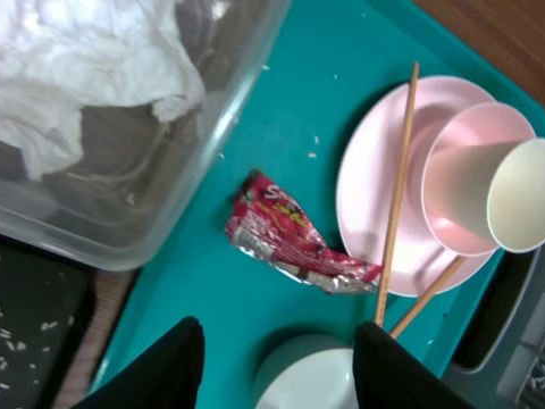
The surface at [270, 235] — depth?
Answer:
Roughly 0.269 metres.
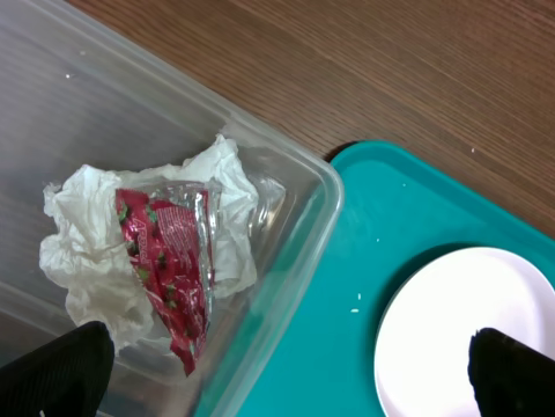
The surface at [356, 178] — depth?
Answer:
Roughly 0.314 metres.
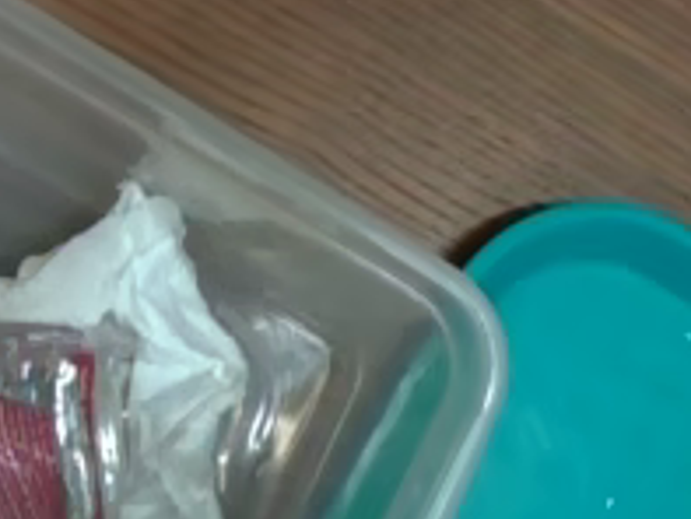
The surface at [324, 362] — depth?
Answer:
Roughly 0.300 metres.
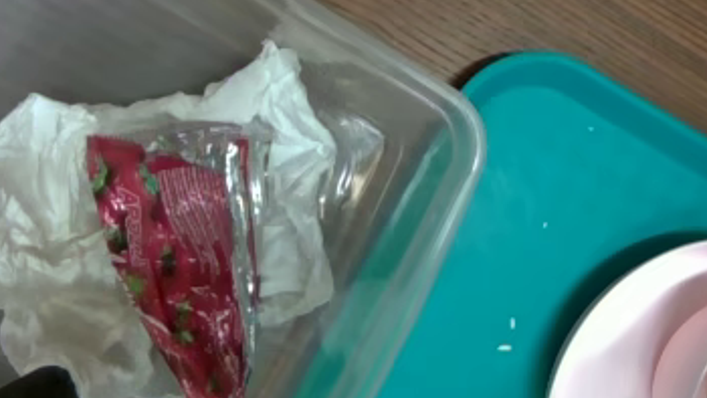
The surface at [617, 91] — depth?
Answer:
Roughly 0.305 metres.
